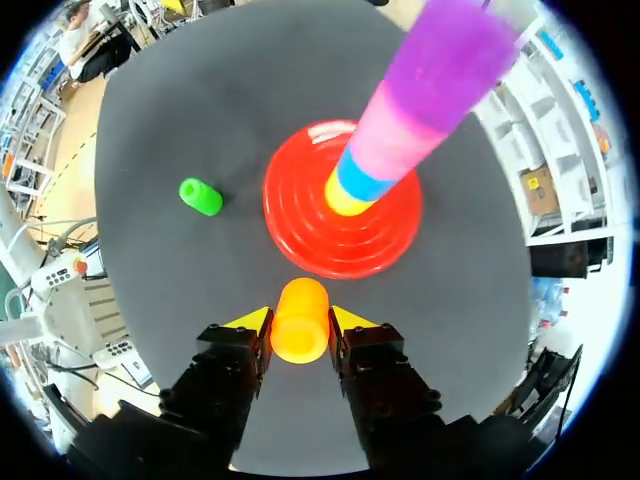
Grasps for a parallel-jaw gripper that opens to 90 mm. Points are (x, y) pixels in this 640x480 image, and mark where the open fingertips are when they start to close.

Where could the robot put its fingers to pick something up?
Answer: [[195, 221], [215, 178]]

